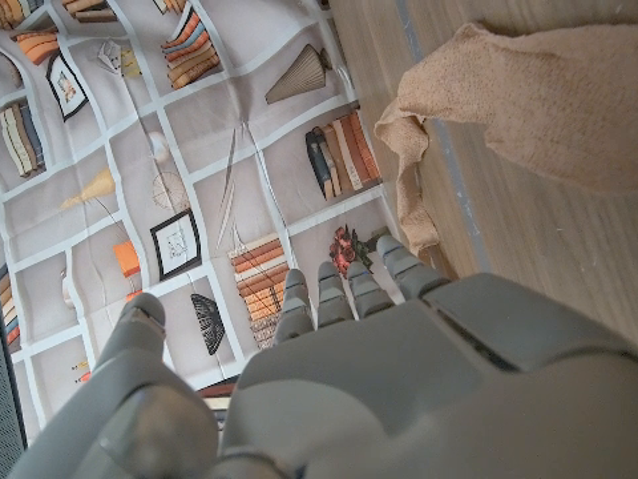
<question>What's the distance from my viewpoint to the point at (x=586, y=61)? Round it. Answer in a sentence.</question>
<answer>The distance between the lens and the point at (x=586, y=61) is 14 cm.</answer>
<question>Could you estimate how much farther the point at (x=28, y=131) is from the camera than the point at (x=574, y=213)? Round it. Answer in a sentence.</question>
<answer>The camera's distance to the point at (x=28, y=131) is greater than its distance to the point at (x=574, y=213) by 43 cm.</answer>
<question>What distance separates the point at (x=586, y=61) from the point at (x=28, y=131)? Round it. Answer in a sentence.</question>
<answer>The actual distance between the point at (x=586, y=61) and the point at (x=28, y=131) is close to 91 cm.</answer>
